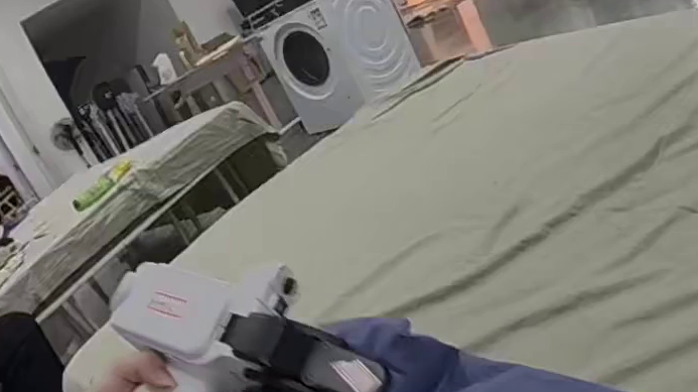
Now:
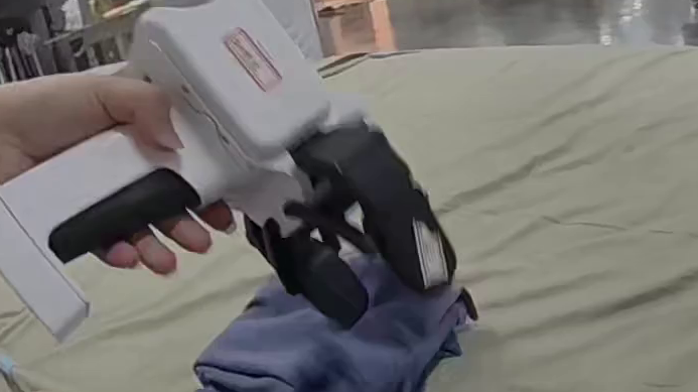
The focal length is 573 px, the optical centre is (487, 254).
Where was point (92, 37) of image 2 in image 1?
[189, 87]
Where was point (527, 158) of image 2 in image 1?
[651, 143]
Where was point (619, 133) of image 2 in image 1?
out of view
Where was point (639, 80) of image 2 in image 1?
out of view
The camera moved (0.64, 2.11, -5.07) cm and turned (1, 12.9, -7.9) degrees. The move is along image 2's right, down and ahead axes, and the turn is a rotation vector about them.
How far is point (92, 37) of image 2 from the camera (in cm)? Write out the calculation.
Same point in image 1: (189, 87)
Lens distortion: too large to triangulate
Estimated depth ≈ 286.6 cm
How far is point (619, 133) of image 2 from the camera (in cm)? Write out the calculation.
Same point in image 1: out of view, so can't triangulate
Estimated depth ≈ 76.9 cm
